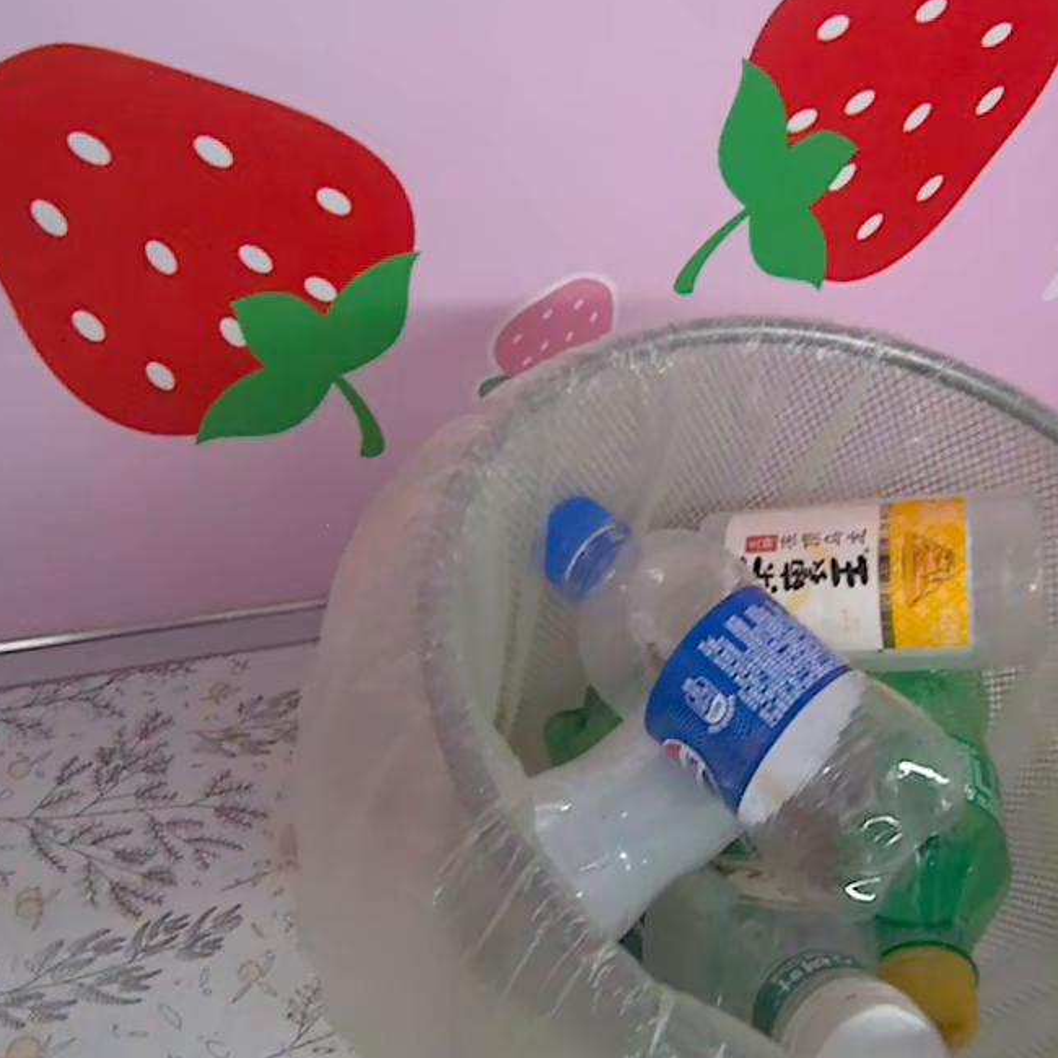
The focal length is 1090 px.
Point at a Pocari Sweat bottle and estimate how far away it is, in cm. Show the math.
Location: (834, 769)
Opposite edges: (676, 757), (793, 618)
Apparent size = √((793 - 676)² + (757 - 618)²) = 182 px
Real size ≈ 5.4 cm
Depth = focal length × real size / apparent size = 1090 × 5.4 / 182 = 32.3 cm
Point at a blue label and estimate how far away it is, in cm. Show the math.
Location: (746, 666)
Opposite edges: (679, 761), (793, 619)
Apparent size = √((793 - 679)² + (761 - 619)²) = 182 px
Real size ≈ 5.4 cm
Depth = focal length × real size / apparent size = 1090 × 5.4 / 182 = 32.3 cm
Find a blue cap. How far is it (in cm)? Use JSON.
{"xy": [583, 531], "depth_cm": 36.5}
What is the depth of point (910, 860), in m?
0.34
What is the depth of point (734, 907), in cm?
34.7
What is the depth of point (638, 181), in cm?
51.8
